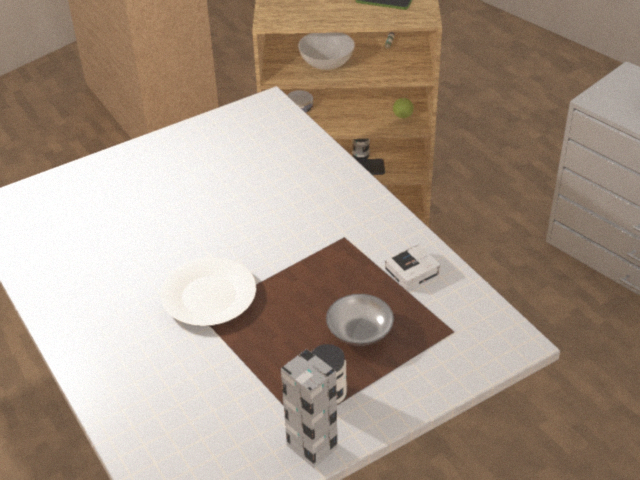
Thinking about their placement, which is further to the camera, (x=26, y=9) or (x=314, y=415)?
(x=26, y=9)

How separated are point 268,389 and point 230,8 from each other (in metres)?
3.120

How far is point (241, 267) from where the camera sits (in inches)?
82.71

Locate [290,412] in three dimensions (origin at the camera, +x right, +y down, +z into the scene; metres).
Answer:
(-0.050, 0.291, 1.711)

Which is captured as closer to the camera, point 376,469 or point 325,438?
point 325,438

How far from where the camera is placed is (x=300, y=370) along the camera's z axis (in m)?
1.646

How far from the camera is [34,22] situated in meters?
4.306

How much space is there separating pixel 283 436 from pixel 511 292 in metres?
1.657

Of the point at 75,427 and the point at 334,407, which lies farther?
the point at 75,427

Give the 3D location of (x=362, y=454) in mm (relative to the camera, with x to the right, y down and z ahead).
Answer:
(75, 376, 1777)

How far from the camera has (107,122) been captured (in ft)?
13.279

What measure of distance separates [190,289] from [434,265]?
503 mm

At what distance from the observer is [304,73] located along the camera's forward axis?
115.96 inches

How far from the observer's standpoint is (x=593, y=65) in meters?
4.265

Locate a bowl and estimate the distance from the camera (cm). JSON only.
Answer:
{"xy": [359, 319], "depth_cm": 200.5}

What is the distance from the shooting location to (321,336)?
198.0 cm

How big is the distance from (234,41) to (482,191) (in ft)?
4.697

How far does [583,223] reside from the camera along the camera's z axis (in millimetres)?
3286
